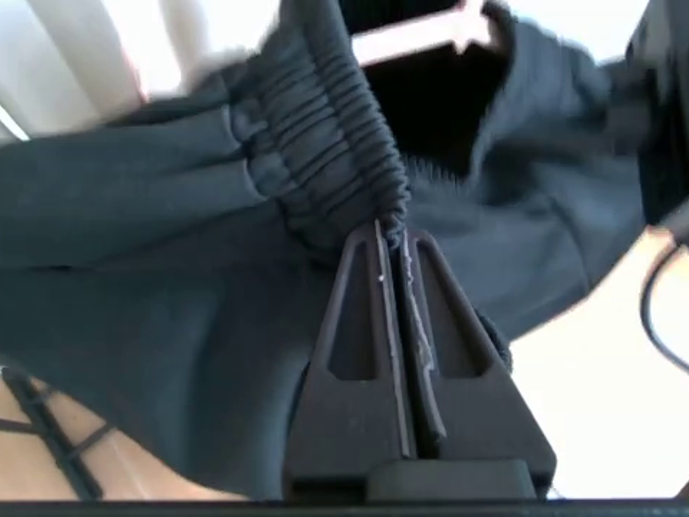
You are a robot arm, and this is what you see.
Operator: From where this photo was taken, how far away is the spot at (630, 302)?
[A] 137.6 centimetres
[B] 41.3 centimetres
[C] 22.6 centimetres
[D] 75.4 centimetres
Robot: A
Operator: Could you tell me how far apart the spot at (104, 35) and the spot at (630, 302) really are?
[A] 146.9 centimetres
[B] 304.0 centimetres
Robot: A
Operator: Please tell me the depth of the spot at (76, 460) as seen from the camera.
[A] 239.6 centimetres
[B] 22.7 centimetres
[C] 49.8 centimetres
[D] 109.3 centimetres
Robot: D
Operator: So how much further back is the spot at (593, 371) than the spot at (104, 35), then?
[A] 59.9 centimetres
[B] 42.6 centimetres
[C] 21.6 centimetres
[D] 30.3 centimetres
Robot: A
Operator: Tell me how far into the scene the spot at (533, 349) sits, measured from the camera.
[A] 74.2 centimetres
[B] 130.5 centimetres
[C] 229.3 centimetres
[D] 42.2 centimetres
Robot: B
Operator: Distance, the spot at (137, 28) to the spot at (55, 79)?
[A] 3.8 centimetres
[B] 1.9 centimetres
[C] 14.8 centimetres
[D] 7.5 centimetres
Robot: C
